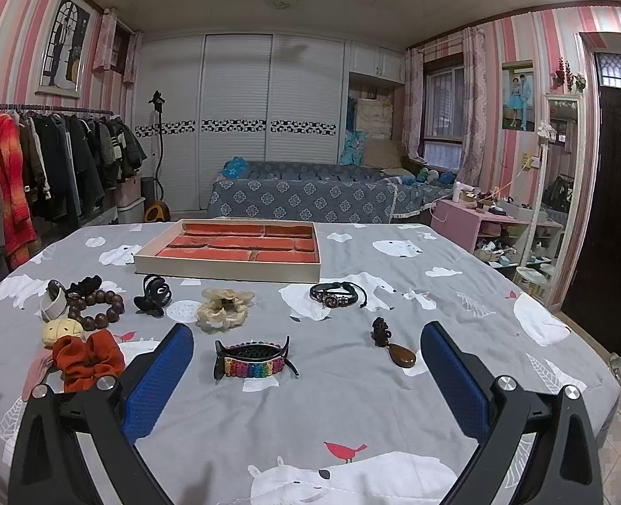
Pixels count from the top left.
Quick sanity check: point (503, 155) more than 5000 millimeters out from the camera? Answer in JSON. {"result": false}
Camera-wise, point (330, 224) or point (100, 323), which is closer? Answer in JSON. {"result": "point (100, 323)"}
So how far away from us is point (236, 78) in this picture? Give it in mm. No need to be exact. Answer in JSON. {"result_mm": 3023}
